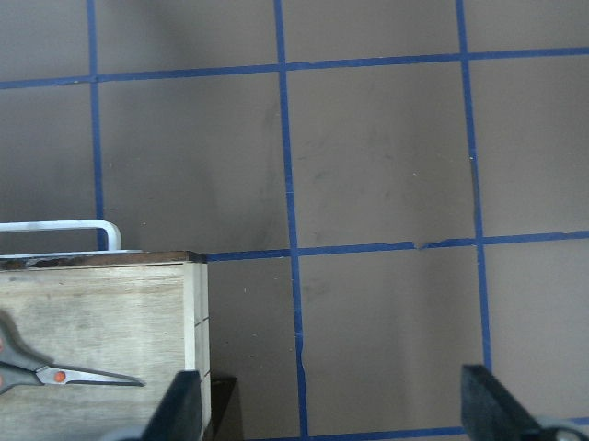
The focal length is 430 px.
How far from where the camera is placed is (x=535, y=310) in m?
0.547

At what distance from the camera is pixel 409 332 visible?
0.545 metres

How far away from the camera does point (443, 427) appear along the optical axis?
1.782 ft

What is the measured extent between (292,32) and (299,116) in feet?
0.357

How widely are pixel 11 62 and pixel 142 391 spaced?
44.7 cm

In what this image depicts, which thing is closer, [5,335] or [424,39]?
[5,335]

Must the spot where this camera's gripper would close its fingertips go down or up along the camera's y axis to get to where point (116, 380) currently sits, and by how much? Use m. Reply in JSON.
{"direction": "down", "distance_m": 0.097}

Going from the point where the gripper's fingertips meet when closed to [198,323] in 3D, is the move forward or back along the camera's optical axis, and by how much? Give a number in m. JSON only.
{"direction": "forward", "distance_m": 0.233}

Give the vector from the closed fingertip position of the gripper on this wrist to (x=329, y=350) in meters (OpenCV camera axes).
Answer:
(0.030, 0.106, 0.383)

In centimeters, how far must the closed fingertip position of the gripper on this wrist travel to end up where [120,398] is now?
33.4

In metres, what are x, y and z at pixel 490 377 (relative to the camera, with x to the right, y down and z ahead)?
(0.061, 0.049, 0.133)

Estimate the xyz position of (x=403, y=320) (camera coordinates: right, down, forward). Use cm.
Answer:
(13.7, 12.5, 54.5)

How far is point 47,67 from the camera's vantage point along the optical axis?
544 mm

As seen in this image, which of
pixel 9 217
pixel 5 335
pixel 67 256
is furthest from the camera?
pixel 9 217

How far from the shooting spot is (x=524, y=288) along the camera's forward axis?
54.8 cm

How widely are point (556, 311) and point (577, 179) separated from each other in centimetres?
17.4

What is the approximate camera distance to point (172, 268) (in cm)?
39.0

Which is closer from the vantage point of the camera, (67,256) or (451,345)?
(67,256)

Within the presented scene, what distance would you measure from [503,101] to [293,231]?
1.050 ft

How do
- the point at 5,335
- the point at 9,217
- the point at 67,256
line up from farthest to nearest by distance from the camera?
1. the point at 9,217
2. the point at 5,335
3. the point at 67,256

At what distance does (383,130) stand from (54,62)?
16.91 inches

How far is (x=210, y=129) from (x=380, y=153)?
0.722ft

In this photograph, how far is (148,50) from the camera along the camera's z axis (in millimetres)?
546

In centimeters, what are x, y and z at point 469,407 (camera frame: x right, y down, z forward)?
(5.7, 6.0, 13.9)

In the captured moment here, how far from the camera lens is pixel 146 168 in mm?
544

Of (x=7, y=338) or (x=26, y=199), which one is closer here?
(x=7, y=338)

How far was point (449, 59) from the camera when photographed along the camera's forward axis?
55.1 cm
